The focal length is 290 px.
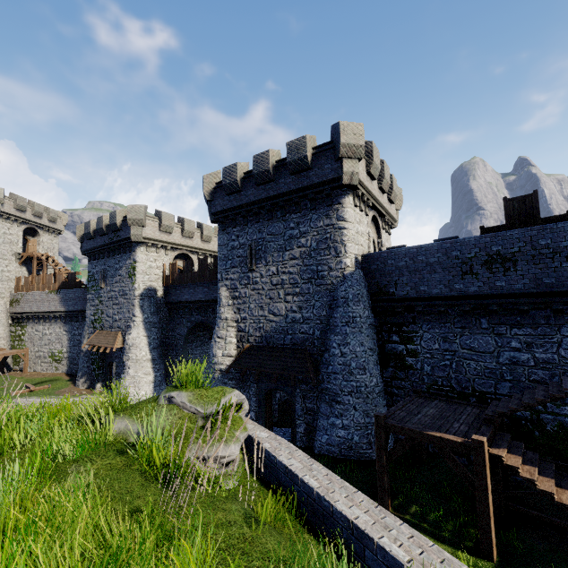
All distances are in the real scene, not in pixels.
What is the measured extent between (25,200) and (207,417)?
4942cm

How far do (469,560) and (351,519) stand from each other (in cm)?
772

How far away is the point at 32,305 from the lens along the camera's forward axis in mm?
36117

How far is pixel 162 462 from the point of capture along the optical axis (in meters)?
4.73

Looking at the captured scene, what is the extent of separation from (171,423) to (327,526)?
3.44 m

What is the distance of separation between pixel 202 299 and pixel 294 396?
12.5m

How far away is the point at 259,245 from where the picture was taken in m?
18.3

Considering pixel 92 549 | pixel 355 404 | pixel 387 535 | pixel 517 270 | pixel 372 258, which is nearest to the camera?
pixel 92 549

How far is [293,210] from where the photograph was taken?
17.1 m

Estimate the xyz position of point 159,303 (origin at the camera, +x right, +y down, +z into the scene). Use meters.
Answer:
(-11.92, 1.83, 27.48)

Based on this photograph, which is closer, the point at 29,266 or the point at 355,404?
the point at 355,404

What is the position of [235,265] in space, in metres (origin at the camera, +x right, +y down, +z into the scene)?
(-3.31, -1.25, 19.37)

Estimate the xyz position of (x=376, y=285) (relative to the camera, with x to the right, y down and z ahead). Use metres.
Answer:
(5.03, 0.06, 15.59)

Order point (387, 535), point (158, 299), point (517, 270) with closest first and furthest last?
point (387, 535)
point (517, 270)
point (158, 299)

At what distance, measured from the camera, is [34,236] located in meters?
42.4

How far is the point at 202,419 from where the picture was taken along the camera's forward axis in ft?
19.6

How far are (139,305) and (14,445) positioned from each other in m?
21.5

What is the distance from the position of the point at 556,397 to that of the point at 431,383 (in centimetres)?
563

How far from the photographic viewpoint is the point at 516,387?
11.8m

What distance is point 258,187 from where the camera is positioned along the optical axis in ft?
59.1

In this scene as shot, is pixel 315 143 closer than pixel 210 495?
No

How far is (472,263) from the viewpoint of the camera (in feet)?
41.4

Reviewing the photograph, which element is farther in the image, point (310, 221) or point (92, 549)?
point (310, 221)
